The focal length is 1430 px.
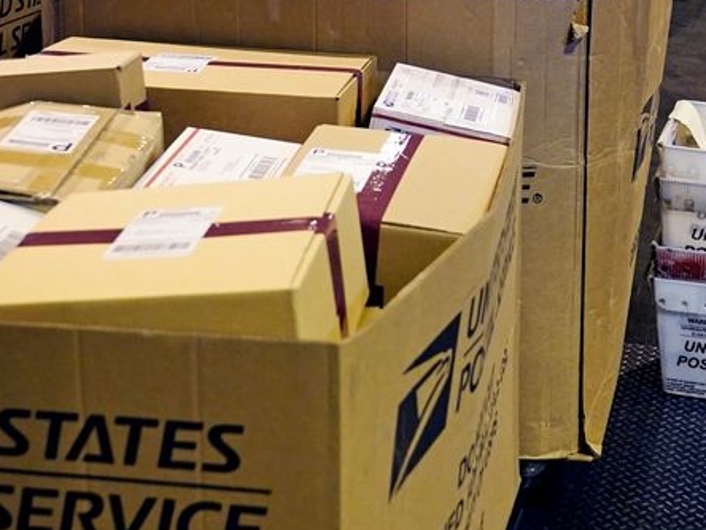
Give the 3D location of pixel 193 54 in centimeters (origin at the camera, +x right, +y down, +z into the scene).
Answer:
(-23, -30, 205)

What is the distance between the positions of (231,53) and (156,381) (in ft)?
3.41

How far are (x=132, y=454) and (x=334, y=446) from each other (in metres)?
0.16

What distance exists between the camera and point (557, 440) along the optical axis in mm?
2295

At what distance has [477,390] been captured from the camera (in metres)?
1.44

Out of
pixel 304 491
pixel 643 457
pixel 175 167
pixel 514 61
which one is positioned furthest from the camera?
pixel 643 457

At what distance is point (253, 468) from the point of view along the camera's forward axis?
1.10 m

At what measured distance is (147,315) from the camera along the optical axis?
1.14 m

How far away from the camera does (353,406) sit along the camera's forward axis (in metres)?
1.08

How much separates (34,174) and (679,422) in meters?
1.58

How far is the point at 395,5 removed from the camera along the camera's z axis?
201 centimetres

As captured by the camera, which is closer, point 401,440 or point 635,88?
point 401,440

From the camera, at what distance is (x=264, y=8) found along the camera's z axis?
209cm

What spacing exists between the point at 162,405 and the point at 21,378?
0.11m

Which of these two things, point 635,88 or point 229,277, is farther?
point 635,88

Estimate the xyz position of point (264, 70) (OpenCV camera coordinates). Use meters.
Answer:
(-0.12, -0.26, 1.93)

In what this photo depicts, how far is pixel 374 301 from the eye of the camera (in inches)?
58.7

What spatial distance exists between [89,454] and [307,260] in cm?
22

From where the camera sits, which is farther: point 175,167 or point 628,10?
point 628,10

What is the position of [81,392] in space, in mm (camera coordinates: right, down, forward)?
(-205, 96, 1119)

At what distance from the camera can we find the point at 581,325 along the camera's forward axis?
224 centimetres

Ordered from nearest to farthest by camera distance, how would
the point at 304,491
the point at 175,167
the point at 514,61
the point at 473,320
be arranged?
the point at 304,491 → the point at 473,320 → the point at 175,167 → the point at 514,61

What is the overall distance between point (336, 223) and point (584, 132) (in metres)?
0.92
